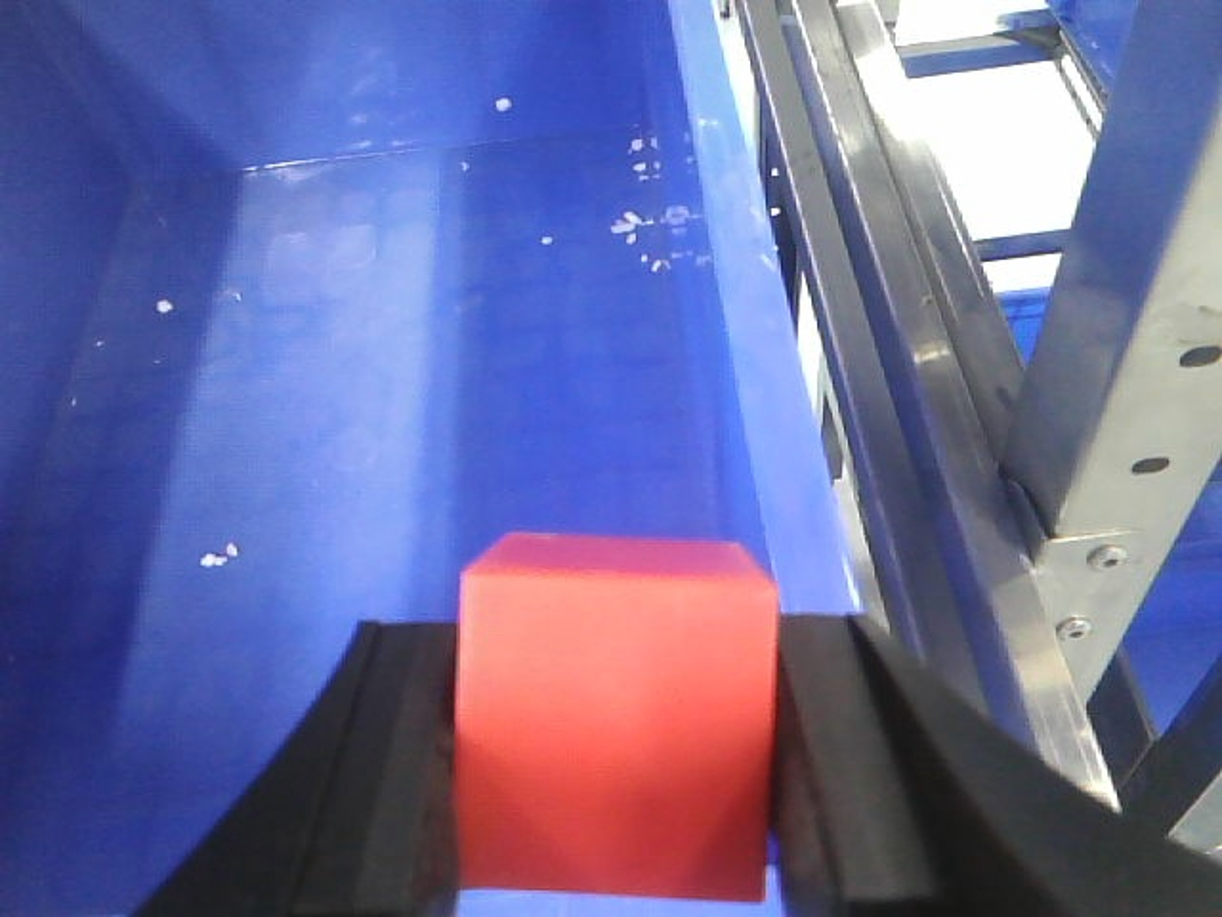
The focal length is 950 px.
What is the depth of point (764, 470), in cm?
21.7
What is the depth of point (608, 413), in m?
0.443
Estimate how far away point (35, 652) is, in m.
0.395
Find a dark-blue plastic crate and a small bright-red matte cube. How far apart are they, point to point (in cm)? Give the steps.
Dark-blue plastic crate: at (380, 342), depth ≈ 48.1 cm
Small bright-red matte cube: at (615, 736), depth ≈ 9.8 cm
Gap in the image plane ≈ 13.9 cm
Depth gap = 48.1 - 9.8 = 38.3 cm
Distance = √(gap in the image plane² + depth gap²) = √(13.9² + 38.3²) = 40.7 cm
